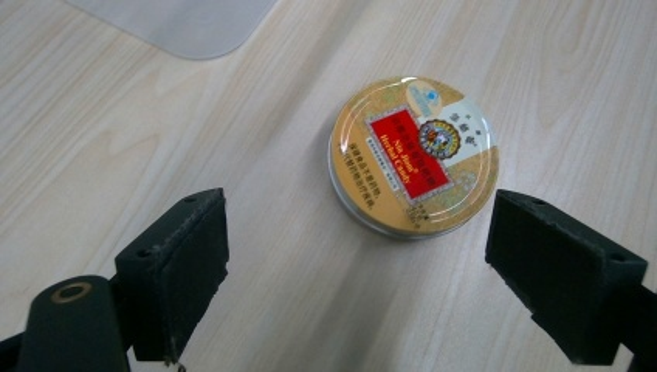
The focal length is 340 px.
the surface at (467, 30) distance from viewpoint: 7.5 in.
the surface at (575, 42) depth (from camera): 7.5 in.
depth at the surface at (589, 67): 7.3 in.
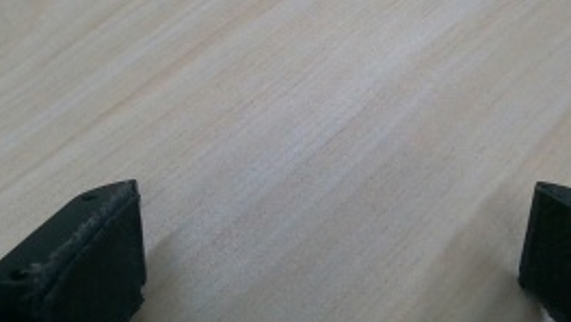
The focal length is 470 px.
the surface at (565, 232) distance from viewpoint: 3.1 in.
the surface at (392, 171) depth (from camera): 4.6 in.
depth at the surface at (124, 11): 5.7 in.
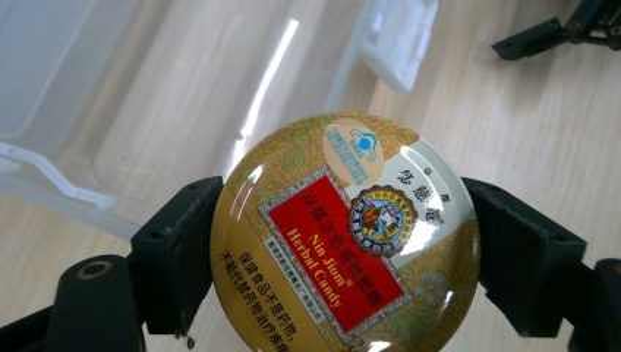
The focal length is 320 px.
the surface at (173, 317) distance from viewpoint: 2.7 in.
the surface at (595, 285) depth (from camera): 2.4 in.
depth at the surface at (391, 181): 3.1 in.
